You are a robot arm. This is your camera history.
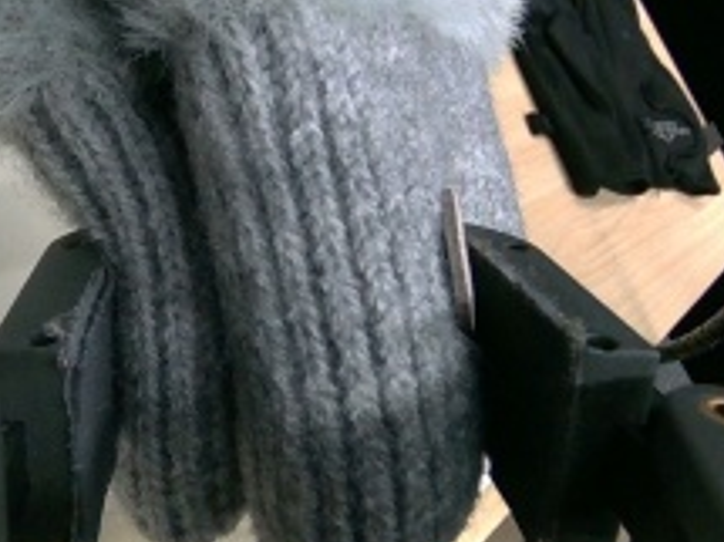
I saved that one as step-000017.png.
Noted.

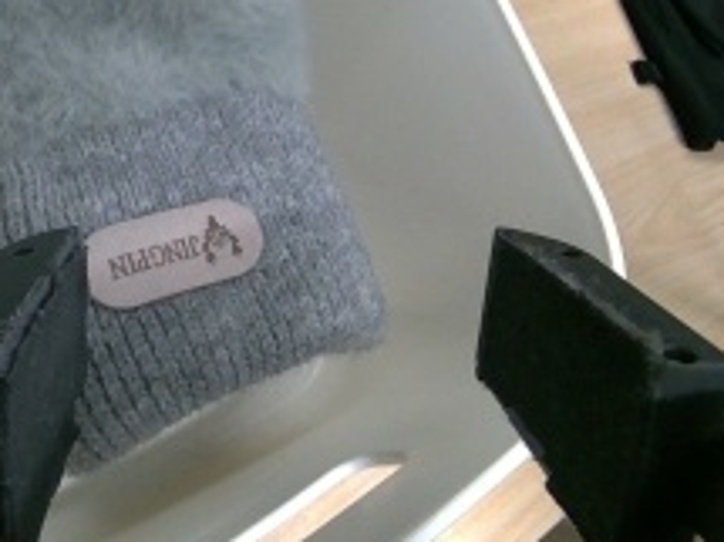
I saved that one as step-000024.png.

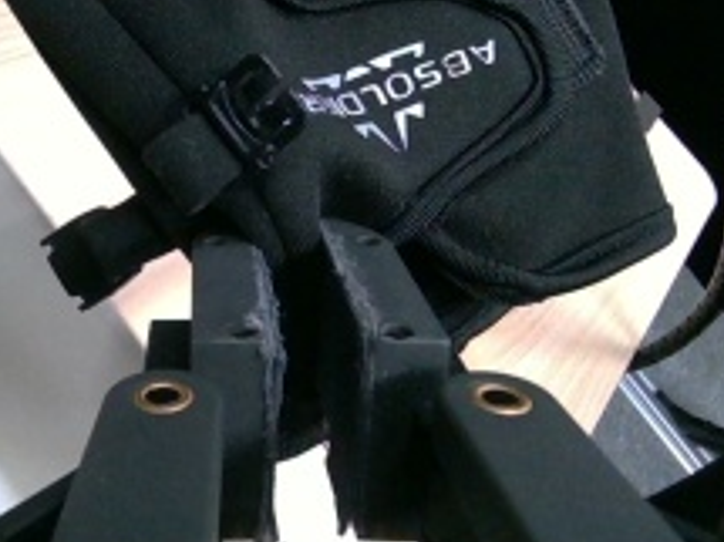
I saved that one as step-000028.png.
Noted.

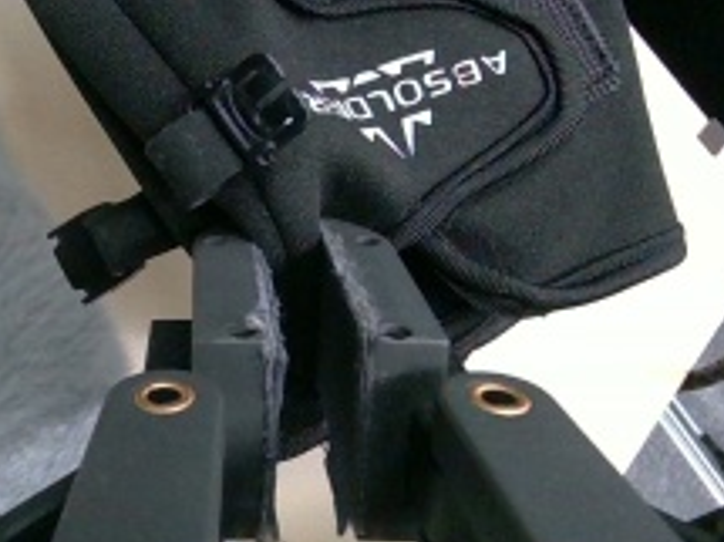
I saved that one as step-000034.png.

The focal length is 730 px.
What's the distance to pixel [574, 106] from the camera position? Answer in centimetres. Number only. 13.7
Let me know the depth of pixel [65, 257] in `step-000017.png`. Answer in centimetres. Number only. 8.5
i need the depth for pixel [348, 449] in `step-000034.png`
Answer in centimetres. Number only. 8.4
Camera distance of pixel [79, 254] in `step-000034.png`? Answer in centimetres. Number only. 9.5
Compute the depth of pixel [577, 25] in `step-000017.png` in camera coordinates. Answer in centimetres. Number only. 50.6
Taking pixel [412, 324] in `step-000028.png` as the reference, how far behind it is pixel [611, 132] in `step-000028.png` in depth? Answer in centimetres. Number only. 6.0
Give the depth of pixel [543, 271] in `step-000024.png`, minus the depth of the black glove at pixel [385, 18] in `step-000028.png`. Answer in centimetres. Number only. -2.2
